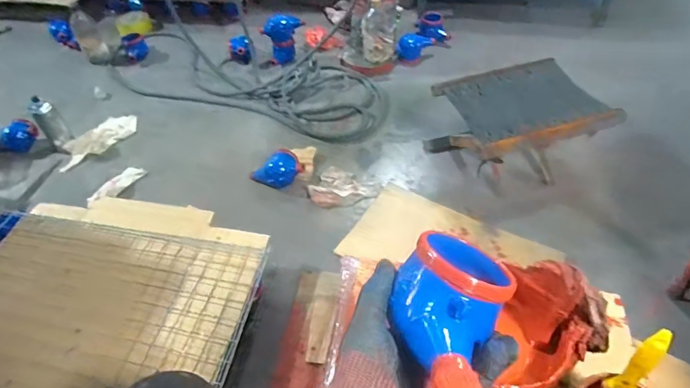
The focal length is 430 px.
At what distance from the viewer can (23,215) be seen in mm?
975

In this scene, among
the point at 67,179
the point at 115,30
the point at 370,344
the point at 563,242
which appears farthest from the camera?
the point at 115,30

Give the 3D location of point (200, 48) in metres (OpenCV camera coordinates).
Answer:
(-0.548, -0.551, 1.575)

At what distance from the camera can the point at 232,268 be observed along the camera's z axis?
0.851 metres

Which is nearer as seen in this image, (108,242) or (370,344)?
(370,344)

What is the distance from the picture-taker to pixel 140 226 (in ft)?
3.103

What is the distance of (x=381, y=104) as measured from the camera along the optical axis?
1.381 metres

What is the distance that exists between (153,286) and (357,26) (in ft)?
3.428

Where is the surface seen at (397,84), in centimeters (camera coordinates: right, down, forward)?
(17.8, -37.6, 145.1)

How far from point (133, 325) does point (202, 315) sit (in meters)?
0.133

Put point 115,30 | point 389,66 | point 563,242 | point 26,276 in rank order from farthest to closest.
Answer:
point 115,30 → point 389,66 → point 563,242 → point 26,276

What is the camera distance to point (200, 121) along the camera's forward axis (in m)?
1.356

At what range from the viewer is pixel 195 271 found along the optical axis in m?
0.855

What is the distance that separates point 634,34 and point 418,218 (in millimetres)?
1230

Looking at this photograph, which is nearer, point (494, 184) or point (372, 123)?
point (494, 184)

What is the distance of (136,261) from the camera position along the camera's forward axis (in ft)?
2.870

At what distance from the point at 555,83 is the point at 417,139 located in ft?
1.225

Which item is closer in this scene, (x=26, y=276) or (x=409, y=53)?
(x=26, y=276)

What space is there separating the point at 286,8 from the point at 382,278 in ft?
5.634

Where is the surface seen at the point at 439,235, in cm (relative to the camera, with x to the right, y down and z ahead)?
(7.6, 3.3, 34.7)

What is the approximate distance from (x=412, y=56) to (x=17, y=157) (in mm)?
1326

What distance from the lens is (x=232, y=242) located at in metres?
0.906

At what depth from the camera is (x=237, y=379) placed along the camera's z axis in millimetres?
823
